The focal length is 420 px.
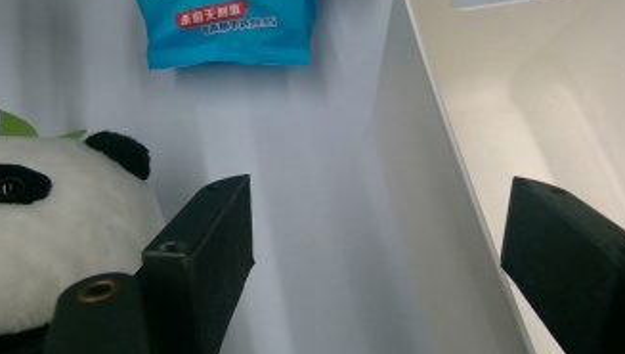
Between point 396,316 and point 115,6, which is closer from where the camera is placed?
point 396,316

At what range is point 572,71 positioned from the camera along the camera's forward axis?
288 mm

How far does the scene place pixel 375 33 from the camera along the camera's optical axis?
331 millimetres

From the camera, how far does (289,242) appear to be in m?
0.27

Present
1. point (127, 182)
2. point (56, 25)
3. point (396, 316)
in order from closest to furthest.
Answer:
point (127, 182), point (396, 316), point (56, 25)

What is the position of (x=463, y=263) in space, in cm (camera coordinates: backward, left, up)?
(-15.7, -5.8, -3.3)

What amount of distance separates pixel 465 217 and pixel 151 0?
236 mm

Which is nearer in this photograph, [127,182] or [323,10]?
[127,182]

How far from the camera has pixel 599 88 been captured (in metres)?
0.28

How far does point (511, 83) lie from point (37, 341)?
0.32m

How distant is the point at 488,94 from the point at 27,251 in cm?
29.4

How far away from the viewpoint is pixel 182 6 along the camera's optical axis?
270 mm

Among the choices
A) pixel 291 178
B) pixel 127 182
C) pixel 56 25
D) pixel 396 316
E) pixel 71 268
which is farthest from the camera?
pixel 56 25

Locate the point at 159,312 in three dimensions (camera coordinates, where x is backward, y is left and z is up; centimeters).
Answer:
(-7.1, 2.5, -2.3)

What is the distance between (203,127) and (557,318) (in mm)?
266

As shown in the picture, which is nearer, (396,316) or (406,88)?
(406,88)

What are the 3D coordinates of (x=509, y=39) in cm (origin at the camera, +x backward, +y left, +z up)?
(-26.6, -13.1, 9.1)

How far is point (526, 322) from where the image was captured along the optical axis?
247mm

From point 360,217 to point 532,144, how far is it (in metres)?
0.14

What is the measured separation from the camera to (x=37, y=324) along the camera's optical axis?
172 mm

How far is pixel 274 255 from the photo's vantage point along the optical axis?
27.1 centimetres

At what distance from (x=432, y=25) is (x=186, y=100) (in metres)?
0.18

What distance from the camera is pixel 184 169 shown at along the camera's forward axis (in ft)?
0.96
